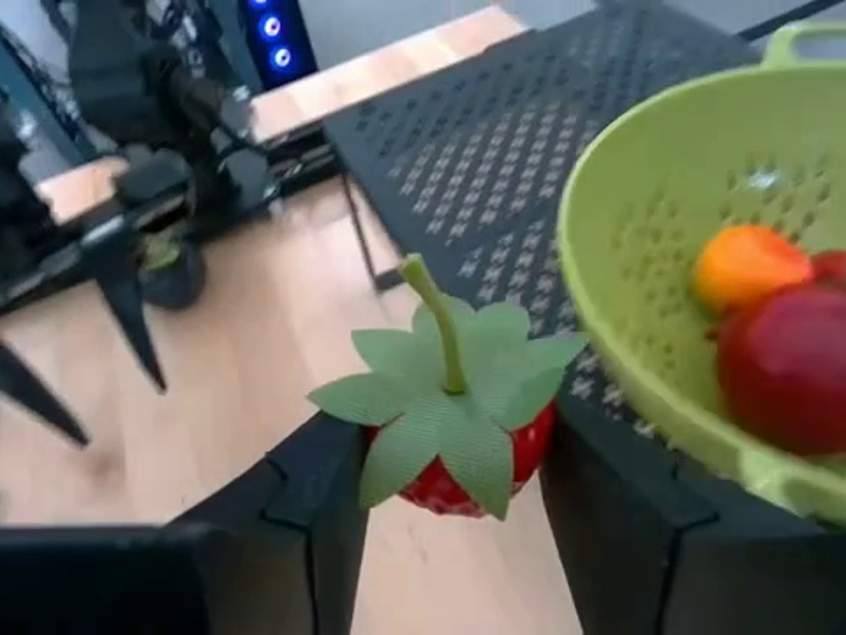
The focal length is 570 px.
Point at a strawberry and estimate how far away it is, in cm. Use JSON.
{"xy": [450, 424], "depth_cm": 8.9}
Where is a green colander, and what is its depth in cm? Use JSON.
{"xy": [690, 318], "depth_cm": 19.8}
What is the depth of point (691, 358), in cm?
18.9
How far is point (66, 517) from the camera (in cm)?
37.8
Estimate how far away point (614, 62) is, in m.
0.33
